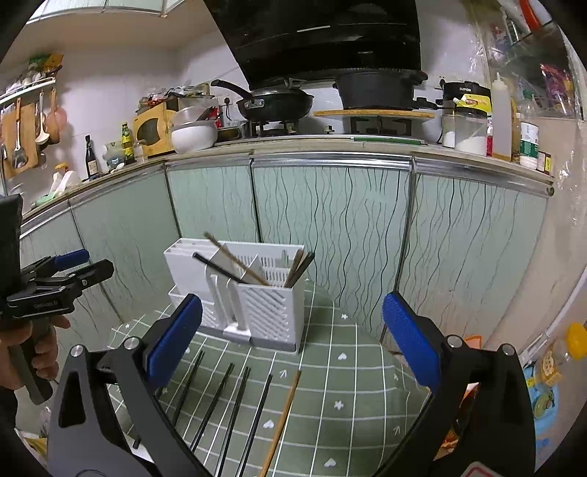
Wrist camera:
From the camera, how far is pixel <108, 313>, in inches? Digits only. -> 24
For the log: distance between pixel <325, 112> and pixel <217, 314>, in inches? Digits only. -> 26
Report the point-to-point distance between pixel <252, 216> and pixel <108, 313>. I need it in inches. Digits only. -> 27
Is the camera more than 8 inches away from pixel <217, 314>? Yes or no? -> yes
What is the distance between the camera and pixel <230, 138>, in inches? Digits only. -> 36
